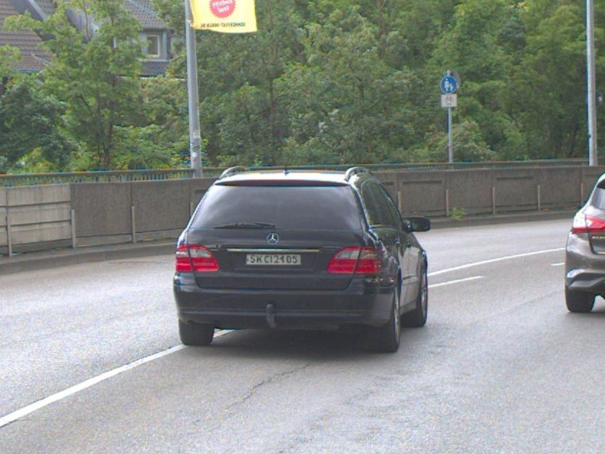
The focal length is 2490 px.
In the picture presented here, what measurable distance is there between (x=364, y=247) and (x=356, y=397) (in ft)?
7.64

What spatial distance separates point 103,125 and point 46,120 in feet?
23.8

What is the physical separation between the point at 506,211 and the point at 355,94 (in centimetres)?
1660

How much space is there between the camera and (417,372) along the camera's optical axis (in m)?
19.0

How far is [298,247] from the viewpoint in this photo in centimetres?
1923

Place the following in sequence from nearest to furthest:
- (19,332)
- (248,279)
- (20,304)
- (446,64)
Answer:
(248,279), (19,332), (20,304), (446,64)

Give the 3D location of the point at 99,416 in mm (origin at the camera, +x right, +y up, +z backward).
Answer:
(-1253, -1163, -15349)

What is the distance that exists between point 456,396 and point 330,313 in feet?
6.24

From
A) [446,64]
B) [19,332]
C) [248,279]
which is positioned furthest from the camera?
[446,64]

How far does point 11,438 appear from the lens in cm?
1410

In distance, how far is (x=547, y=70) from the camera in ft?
219

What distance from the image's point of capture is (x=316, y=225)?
1937 centimetres

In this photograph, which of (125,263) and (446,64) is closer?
(125,263)

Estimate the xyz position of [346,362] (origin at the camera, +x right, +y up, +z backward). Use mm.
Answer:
(348, -1063, -19682)

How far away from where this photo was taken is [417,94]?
6155 centimetres

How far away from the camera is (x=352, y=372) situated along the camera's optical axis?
61.8 feet

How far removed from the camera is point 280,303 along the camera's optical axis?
19.2m

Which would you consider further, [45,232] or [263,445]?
[45,232]

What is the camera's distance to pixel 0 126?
45319mm

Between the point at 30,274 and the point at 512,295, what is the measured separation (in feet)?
20.3

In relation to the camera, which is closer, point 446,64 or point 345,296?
point 345,296

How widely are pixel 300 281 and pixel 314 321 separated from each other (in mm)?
328

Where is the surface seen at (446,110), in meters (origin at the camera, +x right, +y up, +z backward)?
(3.85, 3.09, -67.33)
